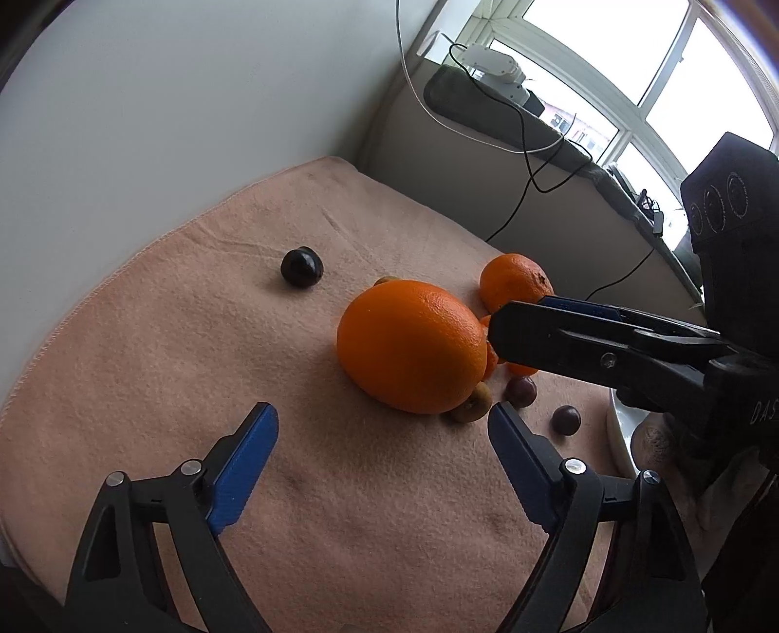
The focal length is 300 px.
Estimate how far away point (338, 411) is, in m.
0.141
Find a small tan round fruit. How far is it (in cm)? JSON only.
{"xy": [477, 405], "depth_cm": 16.0}
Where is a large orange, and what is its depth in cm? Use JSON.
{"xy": [412, 345], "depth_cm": 12.4}
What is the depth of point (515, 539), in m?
0.125
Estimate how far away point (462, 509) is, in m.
0.131
